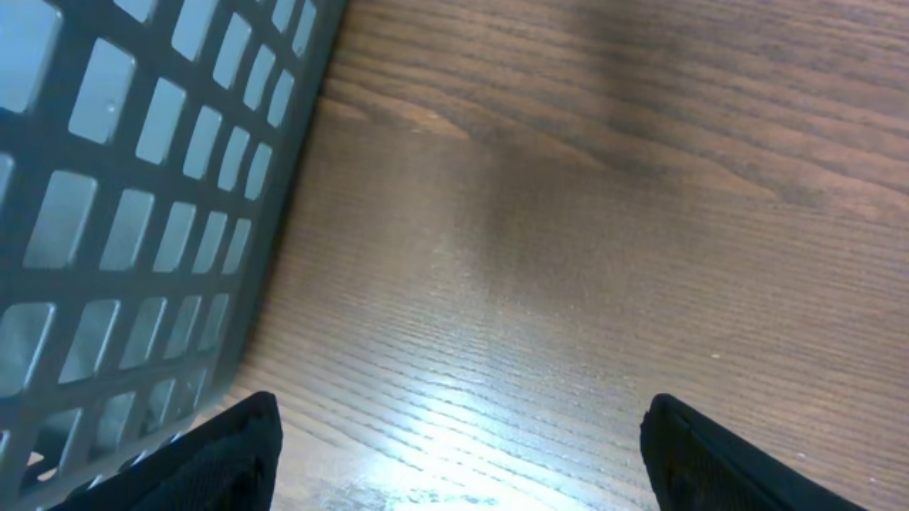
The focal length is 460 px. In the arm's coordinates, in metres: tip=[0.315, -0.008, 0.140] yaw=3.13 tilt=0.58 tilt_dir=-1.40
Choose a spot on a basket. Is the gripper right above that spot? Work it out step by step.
Basket: at (129, 213)
Where the gripper would land: (489, 352)
Error right in the picture ≈ -0.108 m
Error up in the picture ≈ 0.052 m
Picture right, in the arm's axes = (cos(yaw), sin(yaw)) = (cos(3.13), sin(3.13)) = (-1.000, 0.012)
Picture up, in the arm's axes = (-sin(yaw), cos(yaw)) = (-0.012, -1.000)
Move = error right × picture right + error up × picture up = -0.108 × (-1.000, 0.012) + 0.052 × (-0.012, -1.000) = (0.107, -0.053) m
Goal = tip + move = (0.315, -0.008) + (0.107, -0.053) = (0.422, -0.061) m
Length of the move = √(0.107² + (-0.053)²) = 0.119 m
Lined up (within 0.02 m)? 0.119 ≥ 0.02, so no
